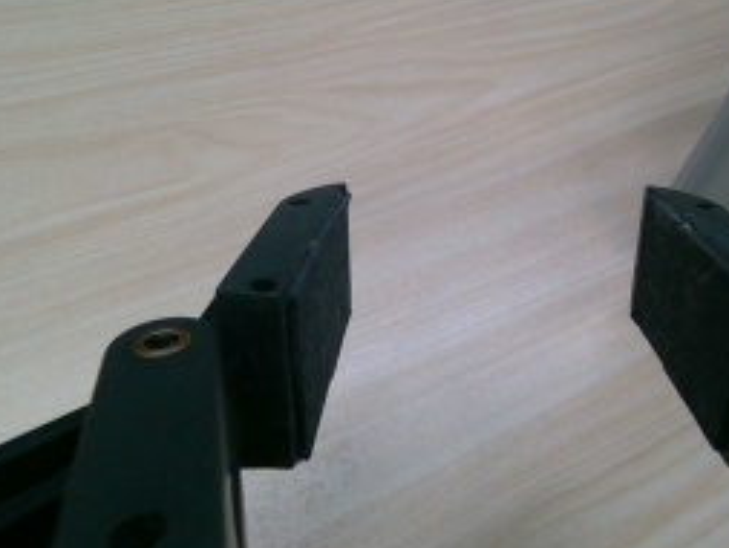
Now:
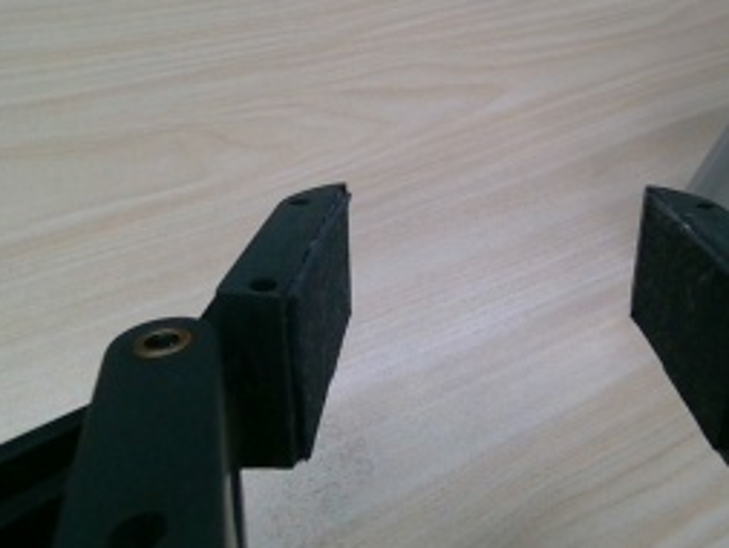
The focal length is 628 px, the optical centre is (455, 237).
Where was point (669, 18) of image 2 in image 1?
[662, 10]
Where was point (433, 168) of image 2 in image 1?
[421, 165]
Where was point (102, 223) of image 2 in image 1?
[87, 224]
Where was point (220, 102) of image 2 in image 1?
[207, 100]
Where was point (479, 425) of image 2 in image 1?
[466, 423]
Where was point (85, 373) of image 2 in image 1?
[70, 375]
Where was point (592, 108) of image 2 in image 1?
[582, 102]
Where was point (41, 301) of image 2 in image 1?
[26, 303]
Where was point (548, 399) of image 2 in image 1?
[536, 396]
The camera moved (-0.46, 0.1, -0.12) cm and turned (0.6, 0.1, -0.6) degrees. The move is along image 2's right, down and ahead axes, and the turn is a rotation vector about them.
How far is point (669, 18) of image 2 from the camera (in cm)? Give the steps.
In image 1: (662, 10)
Lens distortion: small
Corrected for the turn = (662, 10) rotated by (-0.6, -0.1, 0.6) degrees = (662, 20)
Parallax in x = 662 - 669 = -7 px, too small to triangulate
Depth ≈ 33.0 cm
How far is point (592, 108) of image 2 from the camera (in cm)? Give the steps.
In image 1: (582, 102)
Lens distortion: small
Corrected for the turn = (582, 102) rotated by (-0.6, -0.1, 0.6) degrees = (582, 110)
Parallax in x = 582 - 592 = -10 px
Pixels from centre = 582 - 455 = 127 px
Depth = (focal length · move right - pixels from centre · move ahead) / parallax = (628 · (-0.46) - 127 · (-0.12)) / (-10) = (-288.88 - (-15.24)) / (-10) = -273.64 / (-10) = 27.4 cm
